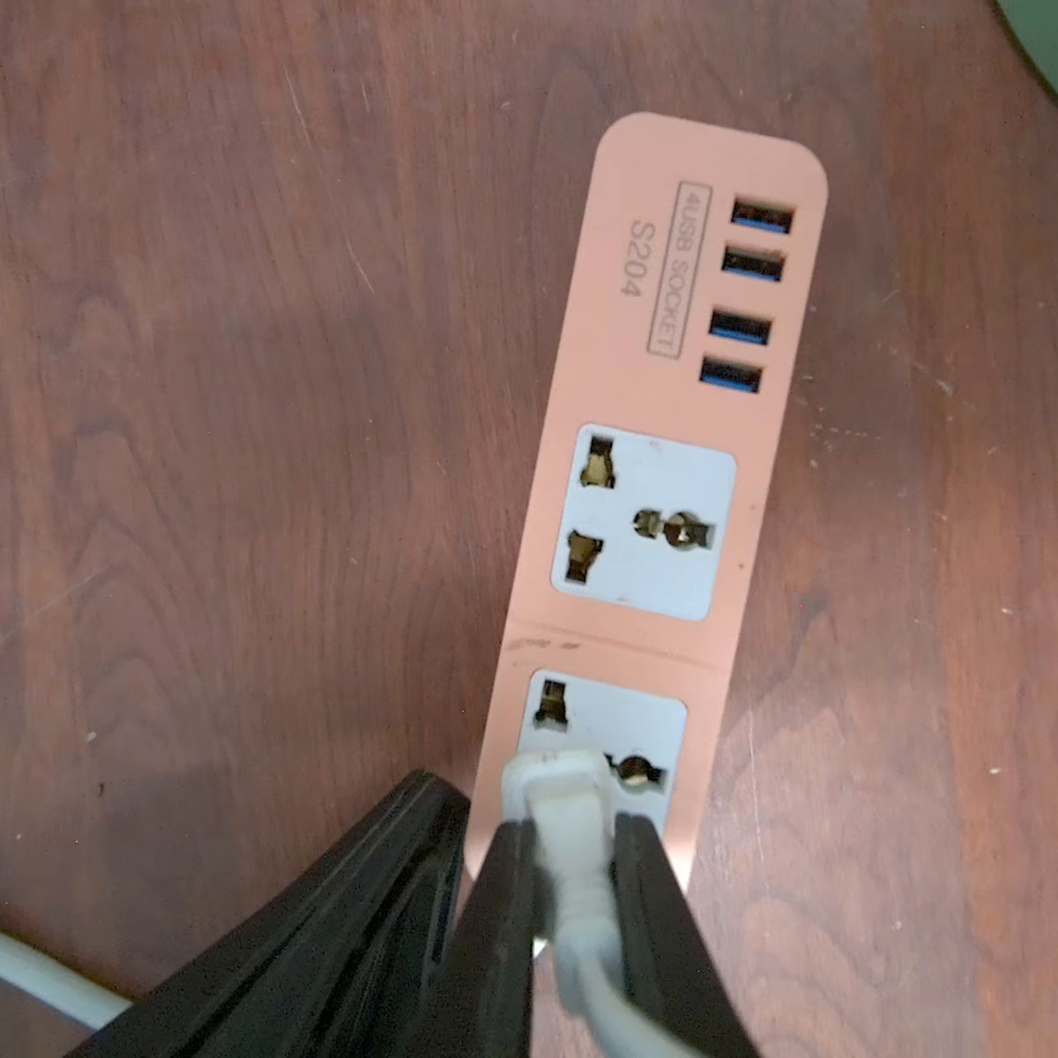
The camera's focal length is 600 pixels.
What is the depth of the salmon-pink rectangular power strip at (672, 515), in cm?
11.7
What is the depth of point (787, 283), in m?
0.116
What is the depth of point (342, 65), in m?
0.167
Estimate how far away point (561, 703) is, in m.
0.119
